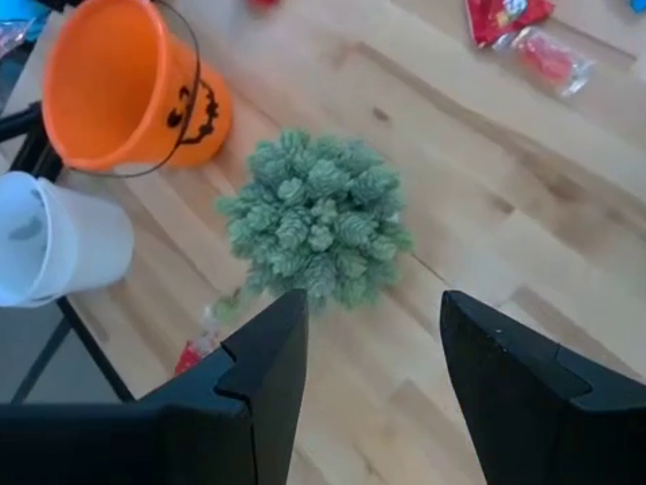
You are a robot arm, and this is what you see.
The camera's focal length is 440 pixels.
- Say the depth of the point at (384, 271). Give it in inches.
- Depth: 12.7 inches.
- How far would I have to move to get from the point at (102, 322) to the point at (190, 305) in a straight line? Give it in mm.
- That's roughly 154 millimetres.
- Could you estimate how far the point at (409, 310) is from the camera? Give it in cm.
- About 39.7 centimetres from the camera.
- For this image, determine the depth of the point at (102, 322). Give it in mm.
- Depth: 587 millimetres.
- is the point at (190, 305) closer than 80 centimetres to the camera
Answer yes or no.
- Yes
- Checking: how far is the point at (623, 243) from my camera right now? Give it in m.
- Roughly 0.320 metres from the viewpoint.
